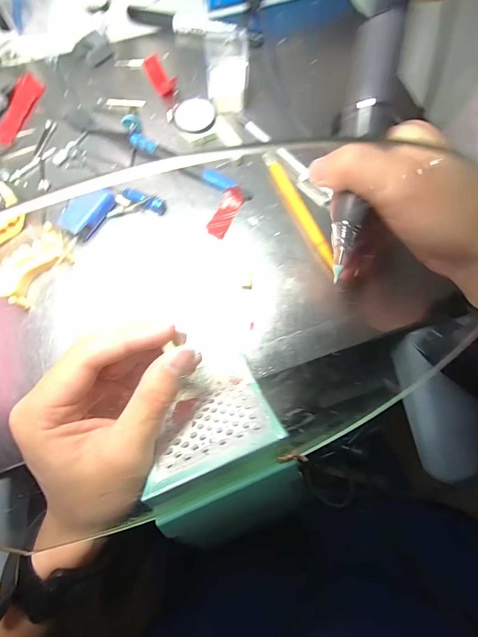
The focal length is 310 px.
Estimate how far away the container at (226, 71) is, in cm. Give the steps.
Edge pixels: (224, 32), (231, 113)
Physical size ≈ 7.4 cm
Size in the image = sqrt((231 - 224)^2 + (113 - 32)^2) = 81 px
Distance = focal length * physical size / size in the image = 310 * 7.4 / 81 = 28.3 cm
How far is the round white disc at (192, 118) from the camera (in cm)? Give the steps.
Edge pixels: (172, 115), (216, 115)
Physical size ≈ 4.0 cm
Size in the image = 216 - 172 = 44 px
Distance = focal length * physical size / size in the image = 310 * 4.0 / 44 = 28.2 cm
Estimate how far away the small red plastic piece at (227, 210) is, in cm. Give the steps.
Edge pixels: (239, 187), (213, 236)
Physical size ≈ 4.6 cm
Size in the image = sqrt((239 - 213)^2 + (236 - 187)^2) = 55 px
Distance = focal length * physical size / size in the image = 310 * 4.6 / 55 = 25.9 cm
